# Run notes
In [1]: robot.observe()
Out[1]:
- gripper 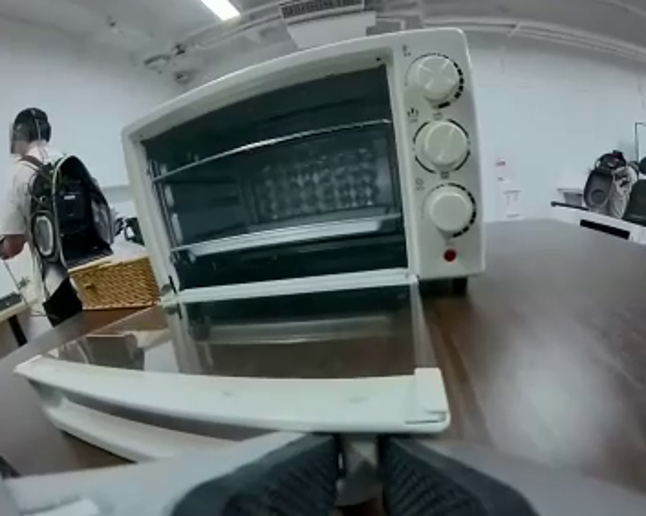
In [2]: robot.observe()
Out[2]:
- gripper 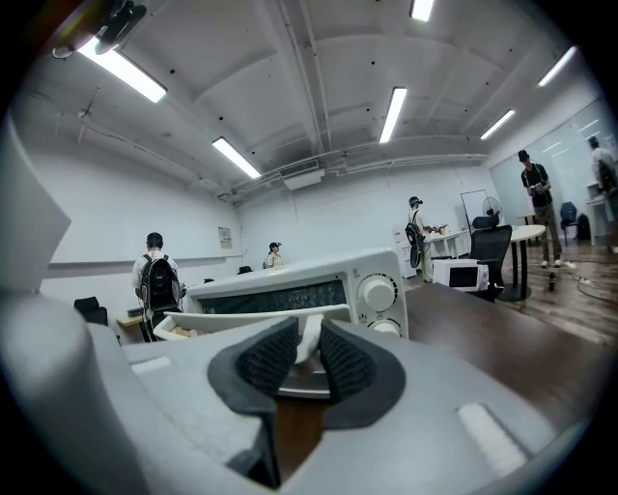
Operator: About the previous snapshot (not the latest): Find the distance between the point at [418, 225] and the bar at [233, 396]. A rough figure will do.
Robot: 22 cm
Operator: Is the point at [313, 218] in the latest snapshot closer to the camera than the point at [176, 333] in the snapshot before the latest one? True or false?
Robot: false
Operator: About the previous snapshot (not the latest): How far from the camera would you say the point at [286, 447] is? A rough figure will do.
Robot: 8 cm
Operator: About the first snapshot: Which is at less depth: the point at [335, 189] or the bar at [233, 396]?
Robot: the bar at [233, 396]
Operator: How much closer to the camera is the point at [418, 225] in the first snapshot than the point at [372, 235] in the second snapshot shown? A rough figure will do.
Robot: 319 cm
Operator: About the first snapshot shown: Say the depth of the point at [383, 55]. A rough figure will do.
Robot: 24 cm
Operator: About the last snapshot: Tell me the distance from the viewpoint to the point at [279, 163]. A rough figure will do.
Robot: 337 cm
